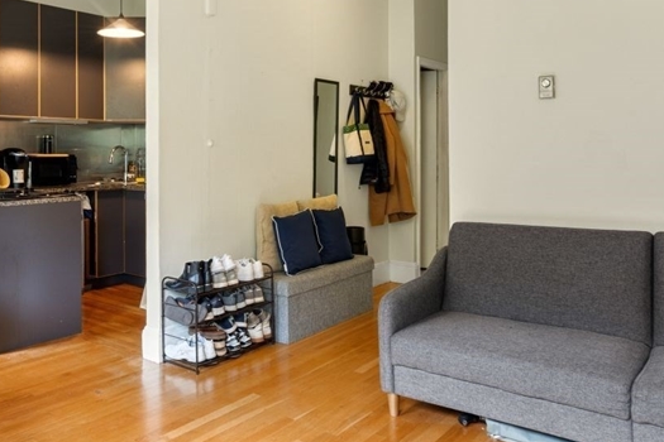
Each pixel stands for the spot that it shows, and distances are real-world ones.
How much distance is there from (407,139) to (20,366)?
3.71 meters

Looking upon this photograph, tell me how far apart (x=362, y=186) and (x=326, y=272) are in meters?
1.37

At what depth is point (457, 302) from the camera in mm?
3288

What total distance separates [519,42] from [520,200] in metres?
0.83

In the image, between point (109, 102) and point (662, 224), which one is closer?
point (662, 224)

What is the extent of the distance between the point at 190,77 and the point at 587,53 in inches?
86.2

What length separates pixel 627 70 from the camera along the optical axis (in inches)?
122

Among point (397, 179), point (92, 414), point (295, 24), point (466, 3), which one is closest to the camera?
point (92, 414)

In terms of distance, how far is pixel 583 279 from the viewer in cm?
300

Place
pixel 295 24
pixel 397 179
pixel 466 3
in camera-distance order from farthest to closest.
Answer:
pixel 397 179, pixel 295 24, pixel 466 3

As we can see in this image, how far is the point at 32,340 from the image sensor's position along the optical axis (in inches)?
148

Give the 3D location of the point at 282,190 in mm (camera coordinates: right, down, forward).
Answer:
(-385, -242, 4623)

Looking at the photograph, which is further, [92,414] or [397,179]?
[397,179]

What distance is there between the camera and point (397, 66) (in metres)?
5.69

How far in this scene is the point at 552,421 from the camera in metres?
2.62

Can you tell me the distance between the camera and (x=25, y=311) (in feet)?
12.1

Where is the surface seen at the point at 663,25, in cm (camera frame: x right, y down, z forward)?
(150, -91, 299)

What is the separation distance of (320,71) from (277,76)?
1.77 ft

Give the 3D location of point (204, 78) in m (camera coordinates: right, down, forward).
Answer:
(-0.82, -0.91, 3.80)

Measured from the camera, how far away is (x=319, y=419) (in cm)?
295

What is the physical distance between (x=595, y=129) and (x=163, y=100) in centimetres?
231

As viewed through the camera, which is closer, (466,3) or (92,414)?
(92,414)

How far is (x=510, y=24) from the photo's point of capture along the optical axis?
335 centimetres
